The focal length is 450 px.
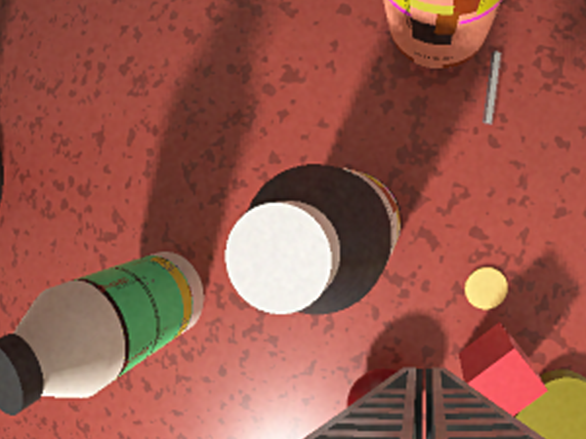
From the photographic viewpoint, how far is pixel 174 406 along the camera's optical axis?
29.5 centimetres

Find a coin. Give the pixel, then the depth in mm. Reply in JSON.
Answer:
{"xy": [485, 287], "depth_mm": 230}

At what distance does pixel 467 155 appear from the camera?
23.0 cm

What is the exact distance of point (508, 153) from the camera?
0.224 m

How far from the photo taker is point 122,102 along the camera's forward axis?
0.945ft

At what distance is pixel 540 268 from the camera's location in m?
0.222

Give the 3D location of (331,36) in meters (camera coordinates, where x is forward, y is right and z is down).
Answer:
(0.247, 0.017, -0.106)

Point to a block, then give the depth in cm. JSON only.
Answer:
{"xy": [501, 371], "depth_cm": 19.0}

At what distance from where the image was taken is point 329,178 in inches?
5.87

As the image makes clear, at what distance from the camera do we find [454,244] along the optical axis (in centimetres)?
23.5

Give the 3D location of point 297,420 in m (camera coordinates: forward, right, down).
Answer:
(0.270, -0.001, 0.128)

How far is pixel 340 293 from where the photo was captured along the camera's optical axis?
145 mm

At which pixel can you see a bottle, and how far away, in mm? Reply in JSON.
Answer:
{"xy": [301, 248], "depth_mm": 118}
